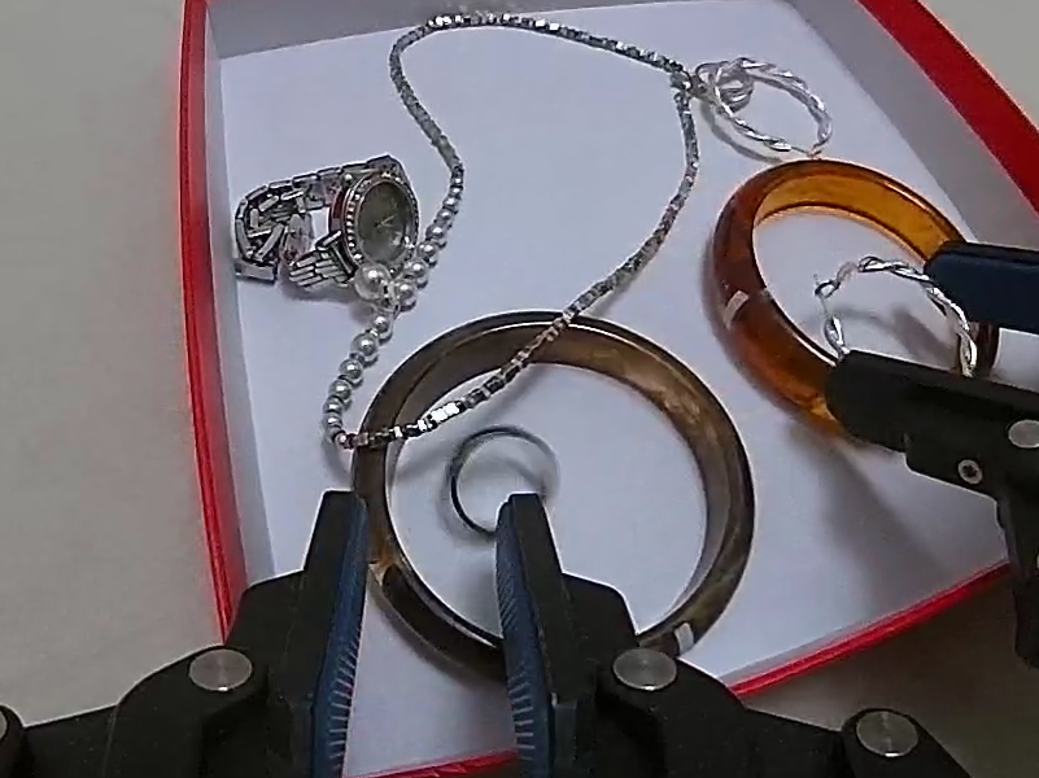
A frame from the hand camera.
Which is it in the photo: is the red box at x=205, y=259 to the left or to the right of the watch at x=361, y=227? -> Left.
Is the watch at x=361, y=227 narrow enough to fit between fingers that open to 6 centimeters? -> Yes.
